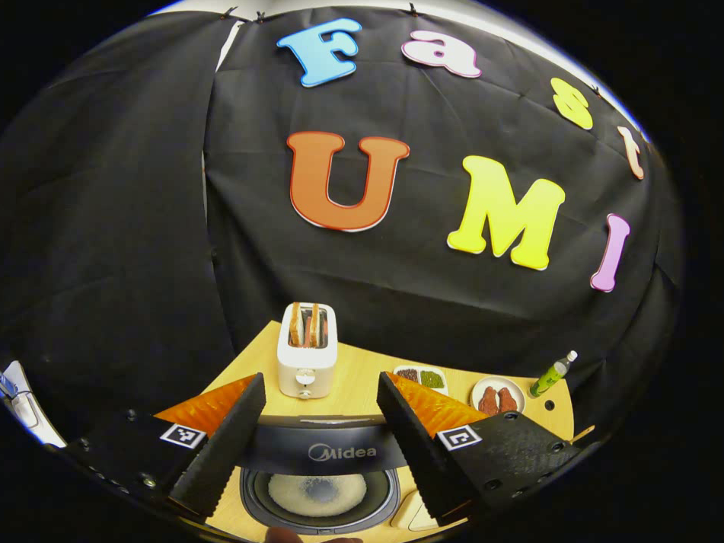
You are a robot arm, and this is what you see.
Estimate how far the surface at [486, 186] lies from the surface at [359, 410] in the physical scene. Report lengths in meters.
approximately 0.655 meters
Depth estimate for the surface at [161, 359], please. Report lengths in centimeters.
approximately 56.6 centimeters
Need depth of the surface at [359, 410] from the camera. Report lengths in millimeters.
approximately 437 millimeters
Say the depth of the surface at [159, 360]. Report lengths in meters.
approximately 0.558 meters
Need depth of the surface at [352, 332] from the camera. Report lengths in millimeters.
approximately 713 millimeters
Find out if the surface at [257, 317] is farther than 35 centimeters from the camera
yes
